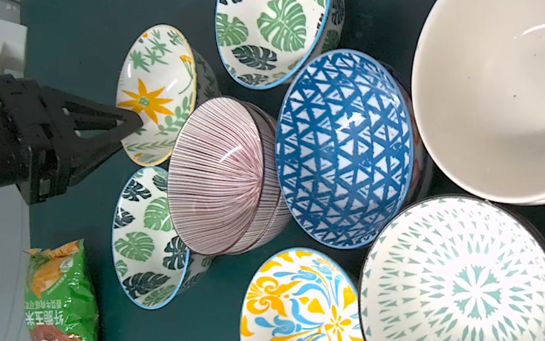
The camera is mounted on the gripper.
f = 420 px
The distance between the lens and the point at [258, 41] is 41.0 centimeters.
Out of the point at [330, 113] and the point at [133, 222], closest to the camera is the point at [330, 113].
Between the point at [77, 177] and the point at [52, 46], the greater distance from the camera belongs to the point at [52, 46].
The range from the camera to the point at [134, 140] is 48.6 centimeters.
From the lens, the point at [328, 330] is about 33.8 centimeters away.
Going straight from the point at [77, 177] to the point at [133, 222] covers 7.6 centimeters.
The distance of the point at [52, 46] from the point at [328, 330] is about 60.4 centimeters.
